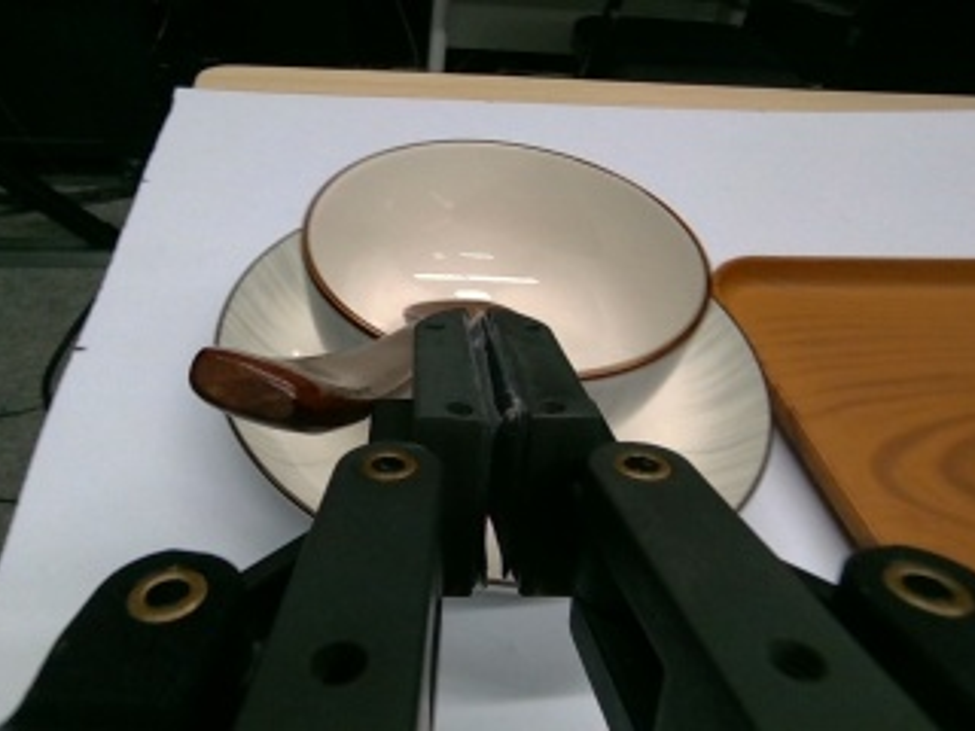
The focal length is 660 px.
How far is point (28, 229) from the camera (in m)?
1.356
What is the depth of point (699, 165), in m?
0.393
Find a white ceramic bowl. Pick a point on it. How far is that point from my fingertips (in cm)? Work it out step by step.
Where the fingertips would meet: pixel (491, 377), depth ≈ 11.2 cm
White ceramic bowl: pixel (498, 220), depth ≈ 23.0 cm
Ahead = object depth − fingertip depth = 23.0 − 11.2 = 11.8 cm
Right of the fingertips ≈ 1.3 cm
Down from the fingertips ≈ -5.3 cm
Straight-line distance = √(ahead² + right² + down²) = √(11.8² + 1.3² + (-5.3)²) = 13.0 cm
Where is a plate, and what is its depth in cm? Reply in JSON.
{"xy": [690, 406], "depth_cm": 22.9}
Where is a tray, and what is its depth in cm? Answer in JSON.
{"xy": [918, 351], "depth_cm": 28.1}
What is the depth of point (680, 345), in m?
0.161
